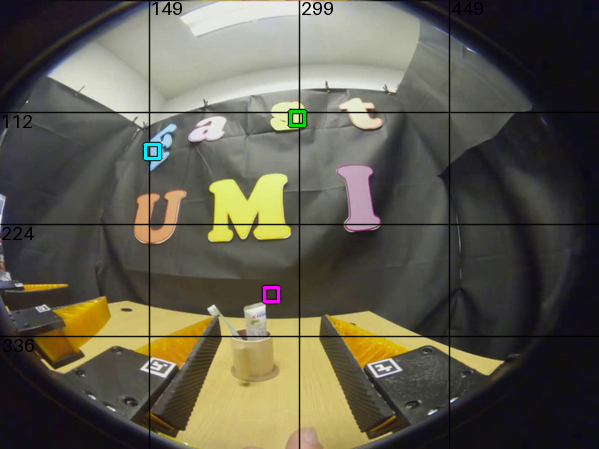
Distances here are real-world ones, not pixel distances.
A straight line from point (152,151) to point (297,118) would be 1011 mm long.
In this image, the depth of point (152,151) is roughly 1006 mm.
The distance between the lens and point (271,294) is 748 mm.
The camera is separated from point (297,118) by 940 mm.
